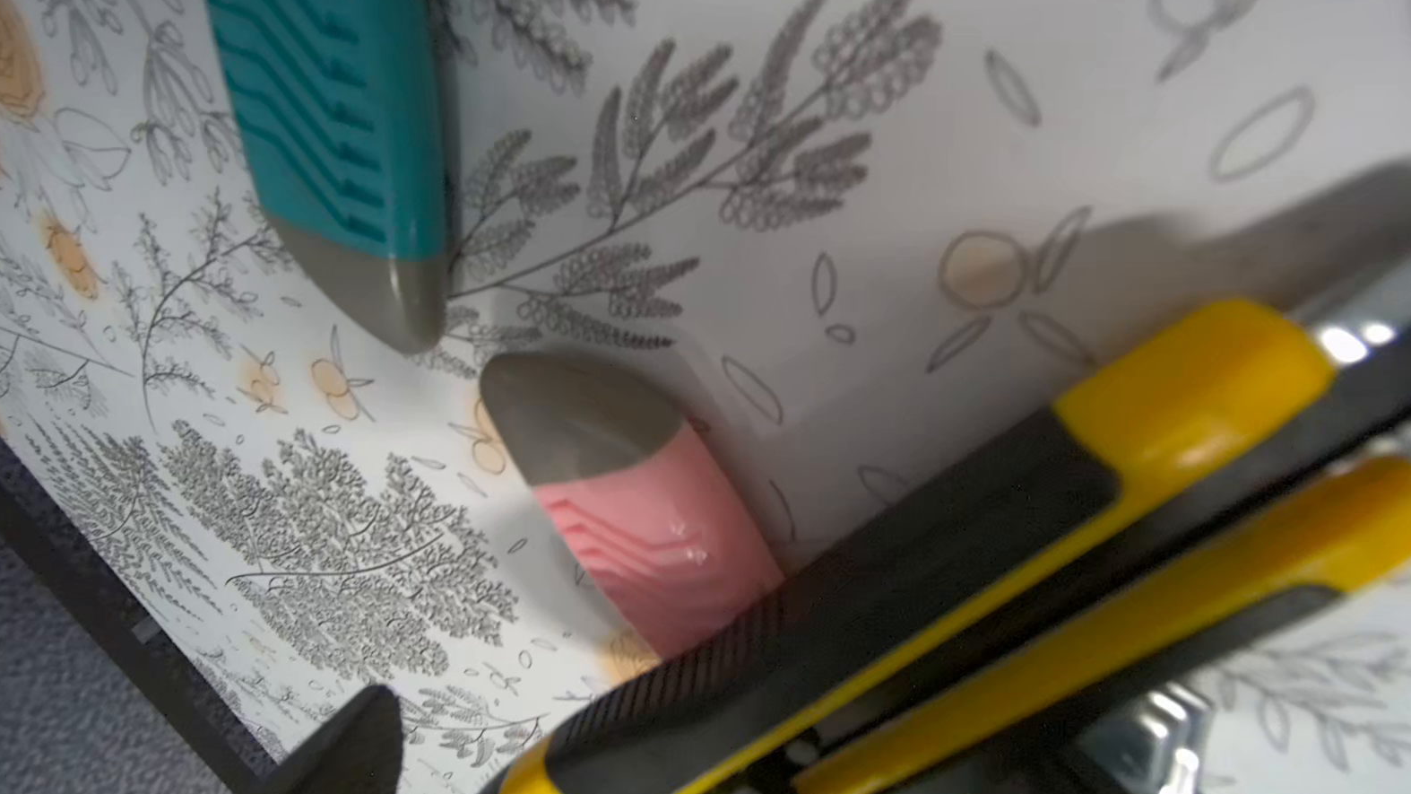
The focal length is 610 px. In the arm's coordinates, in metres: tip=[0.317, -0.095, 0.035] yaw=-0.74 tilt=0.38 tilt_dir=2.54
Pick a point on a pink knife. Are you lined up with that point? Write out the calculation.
Pink knife: at (644, 519)
Spot straight below the gripper: (676, 708)
Gap right in the image ≈ -0.008 m
Gap up in the image ≈ 0.029 m
Image right, in the arm's axes = (cos(yaw), sin(yaw)) = (cos(-0.74), sin(-0.74)) = (0.738, -0.674)
Image up, in the arm's axes = (-sin(yaw), cos(yaw)) = (0.674, 0.738)
Move = gap right · image right + gap up · image up = -0.008 · (0.738, -0.674) + 0.029 · (0.674, 0.738) = (0.014, 0.027) m
Target = tip + move = (0.317, -0.095) + (0.014, 0.027) = (0.331, -0.068) m
Distance to move = √(0.014² + 0.027²) = 0.030 m
Lined up (within 0.02 m)? 0.030 ≥ 0.02, so no
